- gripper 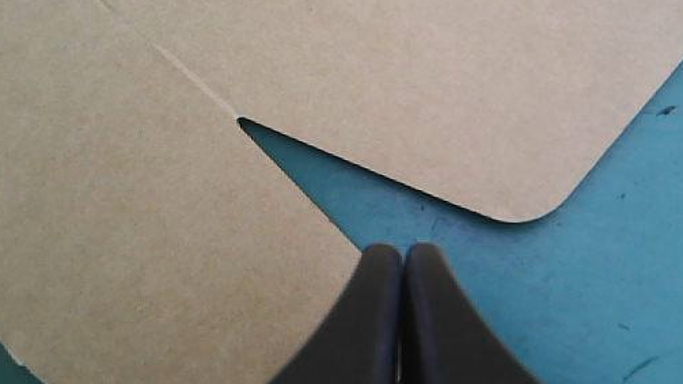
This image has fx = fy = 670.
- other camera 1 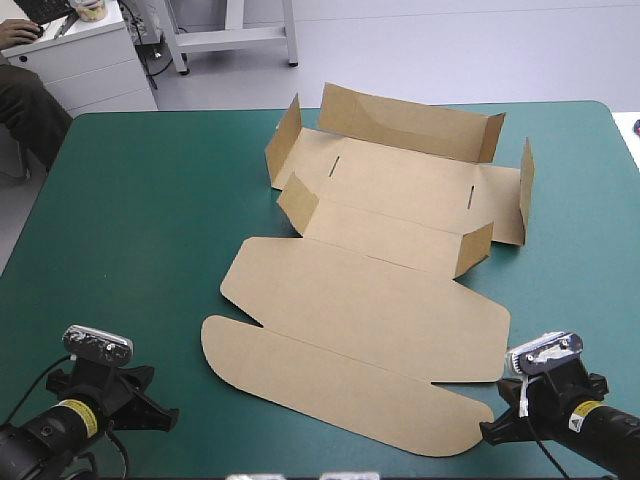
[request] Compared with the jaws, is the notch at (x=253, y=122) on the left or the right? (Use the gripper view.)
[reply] Left
